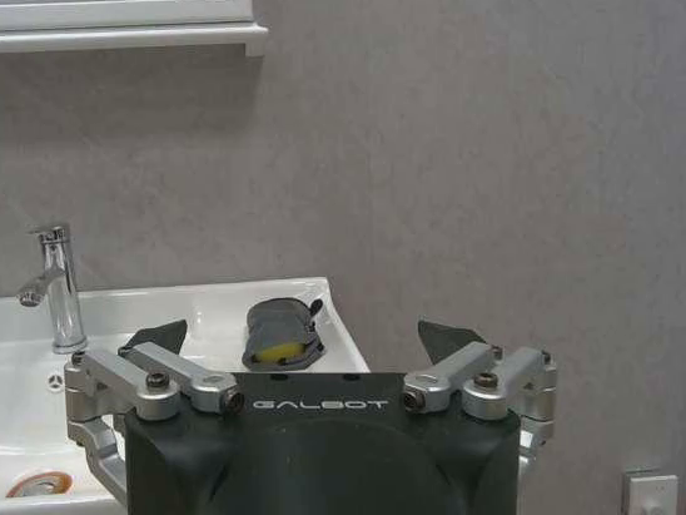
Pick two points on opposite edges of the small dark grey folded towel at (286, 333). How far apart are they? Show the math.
Real span ≈ 9.7 cm
Edges: (247, 333), (318, 333)
Span in the image = 318 - 247 = 71 px
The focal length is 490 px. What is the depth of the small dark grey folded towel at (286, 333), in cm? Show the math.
Depth = focal length × real span / span in the image = 490 × 9.7 / 71 = 66.9 cm
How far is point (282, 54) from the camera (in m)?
0.782
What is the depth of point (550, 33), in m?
0.811
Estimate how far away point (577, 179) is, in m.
0.841
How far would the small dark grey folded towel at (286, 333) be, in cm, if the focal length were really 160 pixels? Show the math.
Depth = focal length × real span / span in the image = 160 × 9.7 / 71 = 21.9 cm
